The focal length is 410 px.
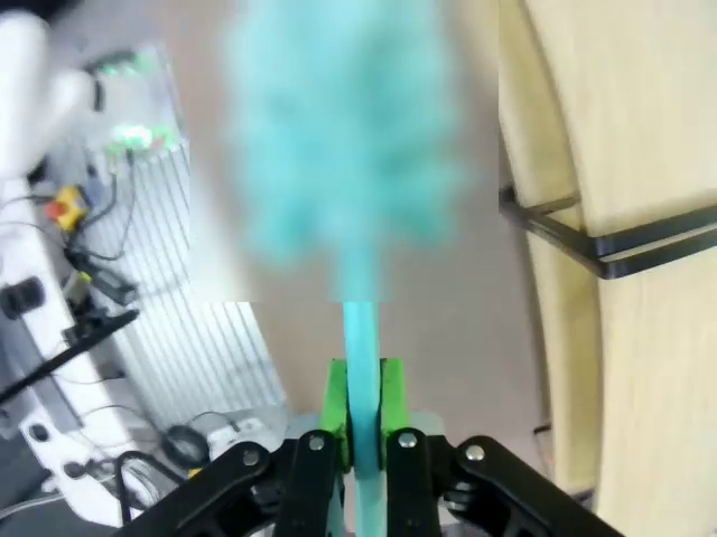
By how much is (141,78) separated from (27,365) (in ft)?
2.690

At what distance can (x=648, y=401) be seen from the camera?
9.36 inches

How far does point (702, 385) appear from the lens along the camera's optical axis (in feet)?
0.744

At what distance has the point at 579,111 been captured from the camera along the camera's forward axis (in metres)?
0.197

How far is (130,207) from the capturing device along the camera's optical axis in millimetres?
784

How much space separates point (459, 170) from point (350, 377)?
470 mm

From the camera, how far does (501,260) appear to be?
56.4cm

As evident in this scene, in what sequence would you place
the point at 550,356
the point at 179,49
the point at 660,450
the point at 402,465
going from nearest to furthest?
the point at 402,465
the point at 660,450
the point at 550,356
the point at 179,49

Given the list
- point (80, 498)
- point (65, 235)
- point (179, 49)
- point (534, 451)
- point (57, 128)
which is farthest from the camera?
point (80, 498)

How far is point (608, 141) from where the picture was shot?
0.198 metres

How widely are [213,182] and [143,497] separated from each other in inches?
34.70

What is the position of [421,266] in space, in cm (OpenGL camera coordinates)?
(9.1, 1.5, -58.5)

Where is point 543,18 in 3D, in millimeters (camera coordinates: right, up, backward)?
(107, 150, -184)

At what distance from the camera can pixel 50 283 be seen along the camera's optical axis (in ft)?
2.508

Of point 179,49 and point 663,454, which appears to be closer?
point 663,454

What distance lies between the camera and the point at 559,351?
42.3 cm

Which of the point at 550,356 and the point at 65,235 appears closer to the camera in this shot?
the point at 550,356

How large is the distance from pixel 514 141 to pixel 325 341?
0.417 metres

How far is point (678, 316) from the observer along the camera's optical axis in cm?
21.7

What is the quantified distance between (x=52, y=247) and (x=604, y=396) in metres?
1.067

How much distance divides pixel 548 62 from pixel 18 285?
1.054m

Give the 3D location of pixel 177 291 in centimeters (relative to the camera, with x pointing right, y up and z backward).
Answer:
(-39.3, -3.1, -82.2)

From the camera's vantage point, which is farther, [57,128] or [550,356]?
[57,128]
